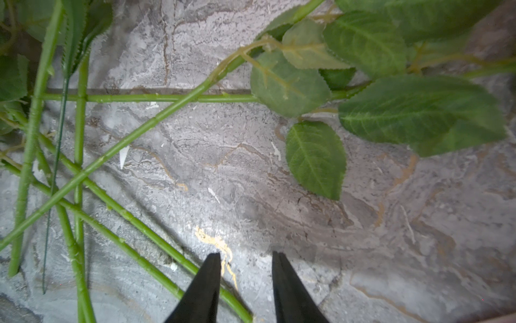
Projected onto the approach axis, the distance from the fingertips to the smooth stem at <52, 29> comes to 7 centimeters.
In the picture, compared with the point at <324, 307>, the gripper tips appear higher.
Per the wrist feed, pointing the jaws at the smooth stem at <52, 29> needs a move up.
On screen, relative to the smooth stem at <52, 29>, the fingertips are lower.
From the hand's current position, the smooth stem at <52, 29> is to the left.
